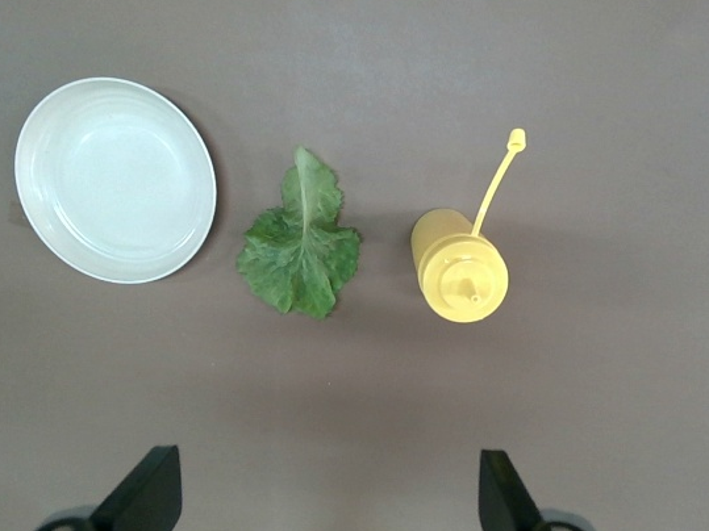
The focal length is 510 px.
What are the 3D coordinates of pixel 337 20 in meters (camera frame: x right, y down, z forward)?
(-0.016, -0.229, 0.479)

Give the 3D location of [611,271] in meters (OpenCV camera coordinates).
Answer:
(0.267, 0.006, 0.519)

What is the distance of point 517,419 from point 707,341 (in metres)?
0.219

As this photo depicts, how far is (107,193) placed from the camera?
1.736 feet

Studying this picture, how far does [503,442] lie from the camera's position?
574mm

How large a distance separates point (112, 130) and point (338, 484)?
0.462 meters

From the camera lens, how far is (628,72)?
47.3cm

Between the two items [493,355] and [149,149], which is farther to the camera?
[493,355]

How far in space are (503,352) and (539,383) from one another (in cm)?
5.6

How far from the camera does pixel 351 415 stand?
22.79 inches

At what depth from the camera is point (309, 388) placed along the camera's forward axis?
574 mm

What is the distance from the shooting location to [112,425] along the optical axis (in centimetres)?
60.1

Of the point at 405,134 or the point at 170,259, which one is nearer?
the point at 405,134

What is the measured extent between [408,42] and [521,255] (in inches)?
9.35

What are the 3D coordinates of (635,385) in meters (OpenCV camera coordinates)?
(0.311, 0.133, 0.548)

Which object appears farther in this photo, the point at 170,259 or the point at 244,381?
the point at 244,381

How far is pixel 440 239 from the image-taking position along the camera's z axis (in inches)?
15.37

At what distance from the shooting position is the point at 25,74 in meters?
0.509

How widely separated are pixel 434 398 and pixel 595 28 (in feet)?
1.331

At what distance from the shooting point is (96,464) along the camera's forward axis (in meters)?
0.616

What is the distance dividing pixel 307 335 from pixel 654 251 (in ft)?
1.228
